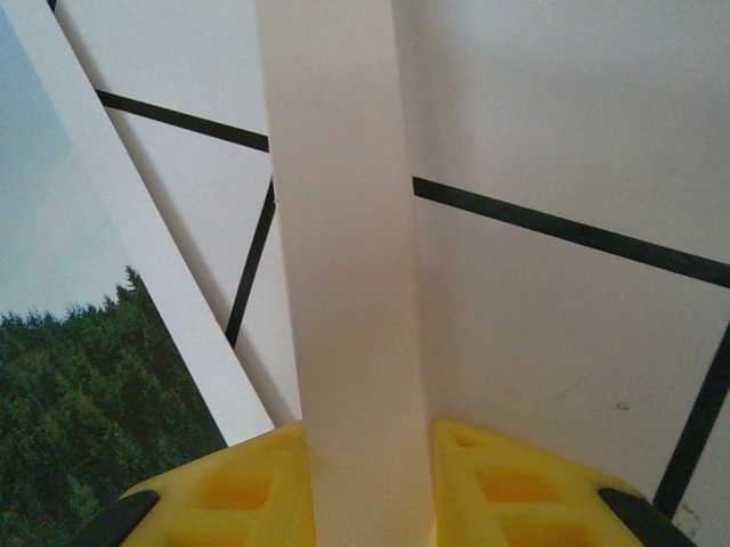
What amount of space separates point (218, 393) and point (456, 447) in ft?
0.215

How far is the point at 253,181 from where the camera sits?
0.371 feet

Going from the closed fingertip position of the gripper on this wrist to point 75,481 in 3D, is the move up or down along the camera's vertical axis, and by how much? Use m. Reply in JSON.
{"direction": "down", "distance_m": 0.026}

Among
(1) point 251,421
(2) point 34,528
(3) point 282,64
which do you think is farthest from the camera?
(2) point 34,528

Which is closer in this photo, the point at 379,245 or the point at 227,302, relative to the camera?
the point at 379,245

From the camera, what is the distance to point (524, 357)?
9.0cm

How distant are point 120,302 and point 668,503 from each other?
0.450 feet

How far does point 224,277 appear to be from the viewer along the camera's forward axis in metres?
0.116

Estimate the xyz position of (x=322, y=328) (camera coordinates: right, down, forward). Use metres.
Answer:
(-0.008, 0.009, 0.081)

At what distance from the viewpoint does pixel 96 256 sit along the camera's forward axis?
131 millimetres

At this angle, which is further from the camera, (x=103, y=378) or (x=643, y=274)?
(x=103, y=378)

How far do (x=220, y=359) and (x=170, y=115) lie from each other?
6.8 centimetres

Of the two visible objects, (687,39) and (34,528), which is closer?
(687,39)

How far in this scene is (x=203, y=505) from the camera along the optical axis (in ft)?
0.222

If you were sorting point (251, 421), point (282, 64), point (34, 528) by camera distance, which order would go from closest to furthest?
point (282, 64), point (251, 421), point (34, 528)

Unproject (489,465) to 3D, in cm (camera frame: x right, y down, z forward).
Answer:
(2.0, 2.9, 7.0)

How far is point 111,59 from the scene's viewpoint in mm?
130

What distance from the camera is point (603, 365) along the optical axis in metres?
0.085

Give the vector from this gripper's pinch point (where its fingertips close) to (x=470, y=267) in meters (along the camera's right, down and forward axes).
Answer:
(0.020, -0.037, 0.001)

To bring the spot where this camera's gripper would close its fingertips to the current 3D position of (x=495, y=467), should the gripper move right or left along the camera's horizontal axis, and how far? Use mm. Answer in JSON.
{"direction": "right", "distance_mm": 18}

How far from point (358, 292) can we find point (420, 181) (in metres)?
0.031

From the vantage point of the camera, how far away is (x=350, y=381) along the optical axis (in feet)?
0.270

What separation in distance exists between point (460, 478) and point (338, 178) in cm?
5.3

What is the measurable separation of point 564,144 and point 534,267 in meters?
0.025

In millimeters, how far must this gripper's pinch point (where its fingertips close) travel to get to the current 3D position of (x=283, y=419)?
27

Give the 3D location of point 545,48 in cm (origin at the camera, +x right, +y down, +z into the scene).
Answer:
(3.6, -4.6, 8.9)

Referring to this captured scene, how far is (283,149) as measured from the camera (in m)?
0.080
